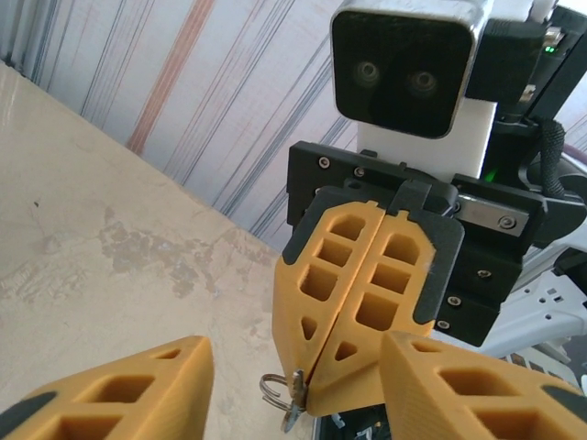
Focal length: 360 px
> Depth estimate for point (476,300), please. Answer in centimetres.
about 14.6 cm
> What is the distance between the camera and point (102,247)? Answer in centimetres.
about 46.8 cm
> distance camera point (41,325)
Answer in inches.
about 14.1 in
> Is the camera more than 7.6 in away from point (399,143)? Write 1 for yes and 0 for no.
0
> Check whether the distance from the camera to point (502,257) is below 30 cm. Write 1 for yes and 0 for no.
1
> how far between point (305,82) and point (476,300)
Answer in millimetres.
about 562 mm
